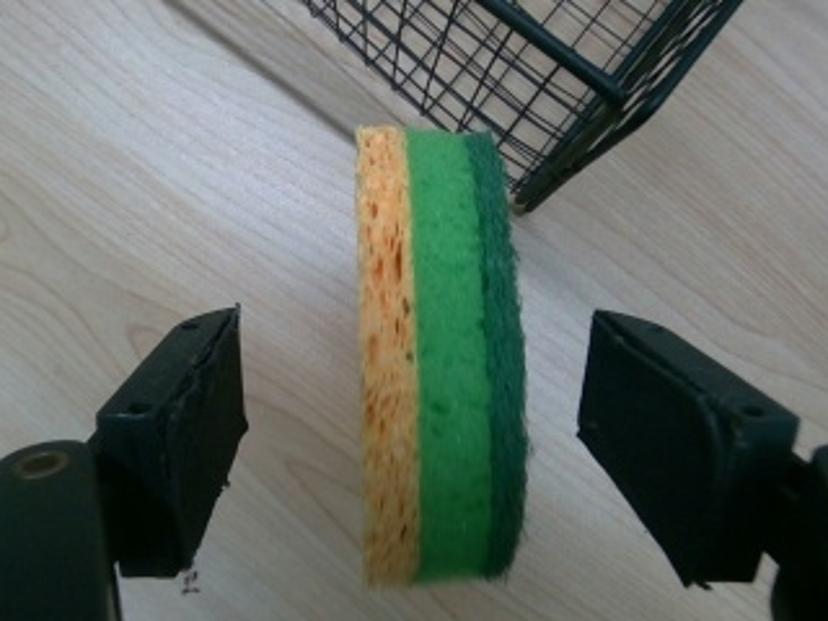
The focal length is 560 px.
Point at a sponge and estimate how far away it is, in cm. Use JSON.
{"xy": [443, 342], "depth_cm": 8.5}
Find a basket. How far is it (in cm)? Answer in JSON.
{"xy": [469, 63], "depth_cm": 19.4}
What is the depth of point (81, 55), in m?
0.194
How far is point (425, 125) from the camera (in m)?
0.193
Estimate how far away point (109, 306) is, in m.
0.187
